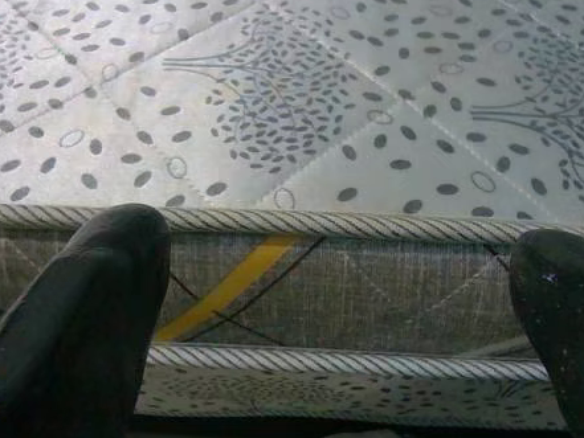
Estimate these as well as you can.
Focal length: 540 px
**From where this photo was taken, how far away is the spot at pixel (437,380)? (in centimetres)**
Depth: 25.7 centimetres.

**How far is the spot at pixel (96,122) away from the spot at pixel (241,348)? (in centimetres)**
That's roughly 12.0 centimetres.

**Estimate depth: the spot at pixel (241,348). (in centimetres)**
Somewhere near 24.2 centimetres.

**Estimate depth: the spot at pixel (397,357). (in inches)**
Its depth is about 9.6 inches.

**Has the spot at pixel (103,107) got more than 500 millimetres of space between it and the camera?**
Nope

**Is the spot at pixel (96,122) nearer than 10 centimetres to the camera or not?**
Nope

